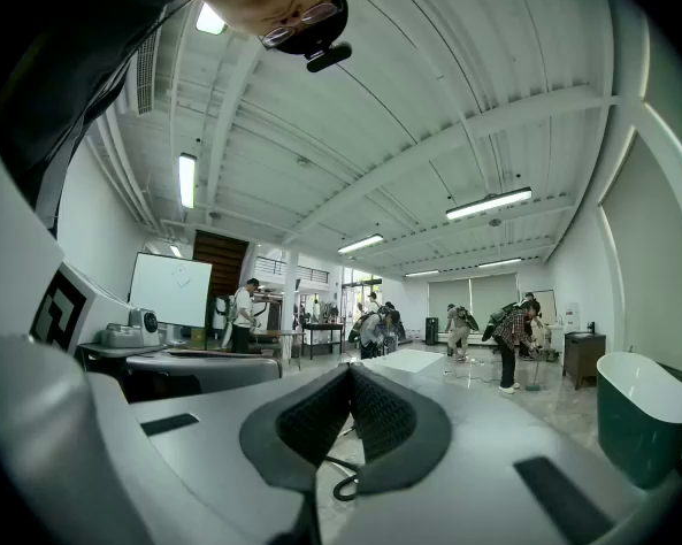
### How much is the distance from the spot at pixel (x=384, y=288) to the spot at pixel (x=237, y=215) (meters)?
4.88 m.

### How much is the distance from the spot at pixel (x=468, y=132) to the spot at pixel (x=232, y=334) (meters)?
4.00 m.

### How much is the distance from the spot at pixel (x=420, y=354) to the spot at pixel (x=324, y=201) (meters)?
2.81 m.

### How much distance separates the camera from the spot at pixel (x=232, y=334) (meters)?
2.60 m.

